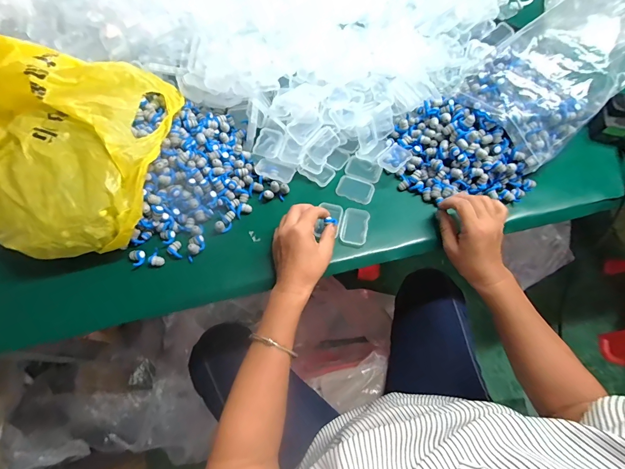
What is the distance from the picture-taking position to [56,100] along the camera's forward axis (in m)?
0.408

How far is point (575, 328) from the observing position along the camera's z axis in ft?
3.777

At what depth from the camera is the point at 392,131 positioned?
20.66 inches

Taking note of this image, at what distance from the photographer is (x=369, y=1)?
60.3 cm

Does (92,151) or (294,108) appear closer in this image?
(92,151)

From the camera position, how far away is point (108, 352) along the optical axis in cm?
69.8

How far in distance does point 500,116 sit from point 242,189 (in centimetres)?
37.8

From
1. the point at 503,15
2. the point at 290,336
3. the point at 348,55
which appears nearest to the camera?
the point at 290,336

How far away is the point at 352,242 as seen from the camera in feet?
1.485

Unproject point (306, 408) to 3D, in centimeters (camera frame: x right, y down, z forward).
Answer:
(-1.1, 30.0, 55.3)

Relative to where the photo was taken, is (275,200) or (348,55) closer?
(275,200)

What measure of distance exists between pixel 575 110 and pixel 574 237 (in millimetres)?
906

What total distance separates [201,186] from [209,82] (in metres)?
0.159

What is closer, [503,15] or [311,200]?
[311,200]

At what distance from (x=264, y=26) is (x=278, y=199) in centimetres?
29.7

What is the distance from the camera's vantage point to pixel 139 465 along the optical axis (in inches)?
36.42

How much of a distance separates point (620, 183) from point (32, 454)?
1.031 metres

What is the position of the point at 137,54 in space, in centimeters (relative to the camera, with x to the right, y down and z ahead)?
(-27.3, -28.0, 49.9)

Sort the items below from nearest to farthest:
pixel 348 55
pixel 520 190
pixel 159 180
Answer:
pixel 159 180 < pixel 520 190 < pixel 348 55

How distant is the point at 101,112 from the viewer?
1.320ft

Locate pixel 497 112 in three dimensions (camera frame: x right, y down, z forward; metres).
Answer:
(0.258, -0.170, 0.447)

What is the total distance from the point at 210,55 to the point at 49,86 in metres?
0.213

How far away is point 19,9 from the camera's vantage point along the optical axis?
534mm
